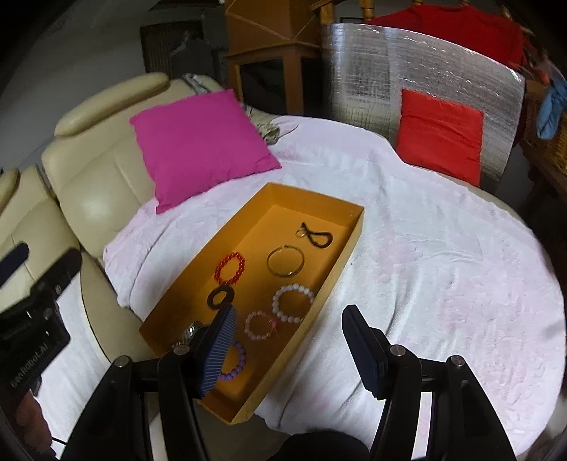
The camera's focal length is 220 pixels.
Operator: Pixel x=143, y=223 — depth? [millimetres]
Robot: around 513 millimetres
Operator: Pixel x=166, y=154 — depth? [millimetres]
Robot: around 497 millimetres
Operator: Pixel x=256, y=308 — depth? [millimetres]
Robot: around 316 millimetres
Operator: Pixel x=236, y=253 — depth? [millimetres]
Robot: around 386 millimetres
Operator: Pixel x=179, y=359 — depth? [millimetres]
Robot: around 67 millimetres
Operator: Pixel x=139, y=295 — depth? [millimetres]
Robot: around 383 millimetres
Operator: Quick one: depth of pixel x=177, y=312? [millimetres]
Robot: around 317 millimetres
